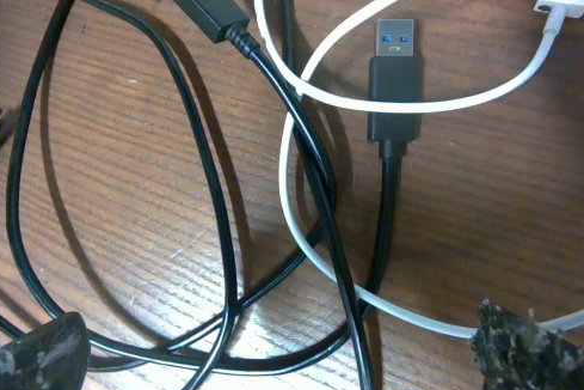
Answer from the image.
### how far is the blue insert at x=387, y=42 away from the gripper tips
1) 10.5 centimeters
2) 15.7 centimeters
1

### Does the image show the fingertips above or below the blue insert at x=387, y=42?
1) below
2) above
1

